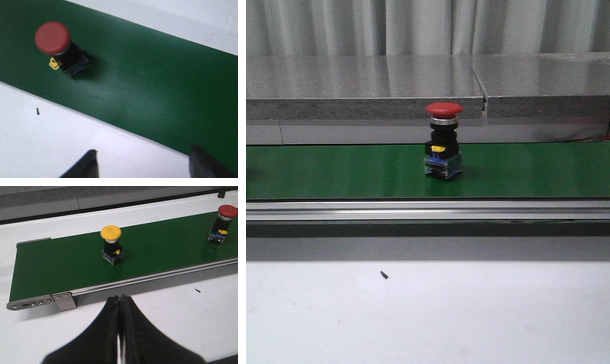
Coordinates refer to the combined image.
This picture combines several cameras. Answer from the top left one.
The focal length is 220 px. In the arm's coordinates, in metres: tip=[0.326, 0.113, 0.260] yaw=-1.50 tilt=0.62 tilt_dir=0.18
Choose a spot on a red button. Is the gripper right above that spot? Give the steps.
Red button: pixel (59, 45)
Where the gripper would land: (158, 162)
Gap right in the image ≈ -0.092 m
Gap up in the image ≈ 0.122 m
Image right, in the arm's axes = (cos(yaw), sin(yaw)) = (cos(-1.50), sin(-1.50)) = (0.071, -0.997)
Image up, in the arm's axes = (-sin(yaw), cos(yaw)) = (0.997, 0.071)
Move = gap right × image right + gap up × image up = -0.092 × (0.071, -0.997) + 0.122 × (0.997, 0.071) = (0.115, 0.100) m
Goal = tip + move = (0.326, 0.113) + (0.115, 0.100) = (0.441, 0.213) m
Length of the move = √(0.115² + 0.100²) = 0.152 m
Lined up (within 0.02 m)? 0.152 ≥ 0.02, so no
